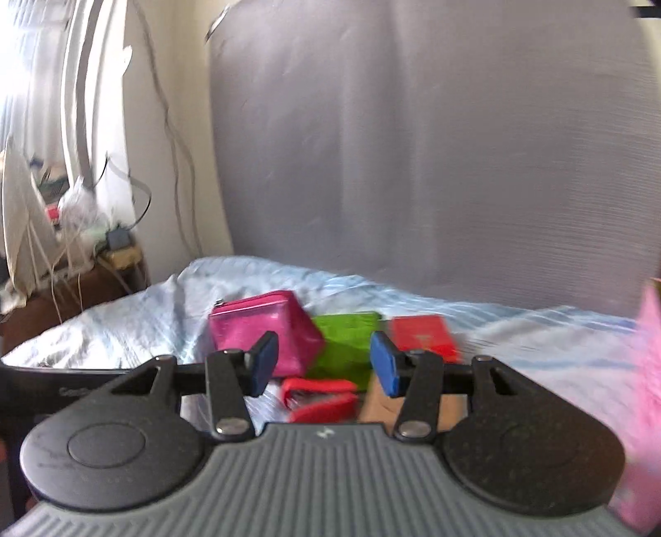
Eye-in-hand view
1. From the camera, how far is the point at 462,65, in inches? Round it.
11 inches.
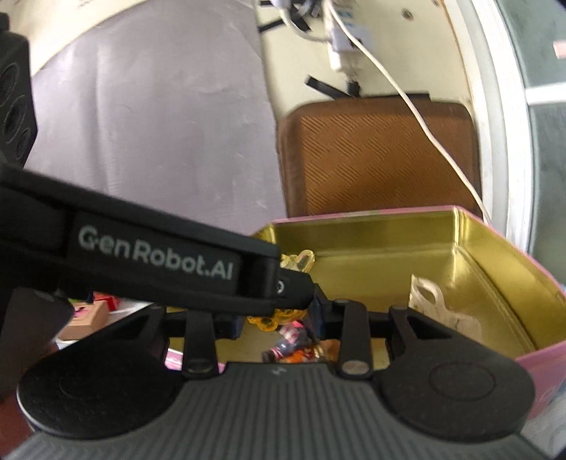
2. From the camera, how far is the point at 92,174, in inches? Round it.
17 inches.
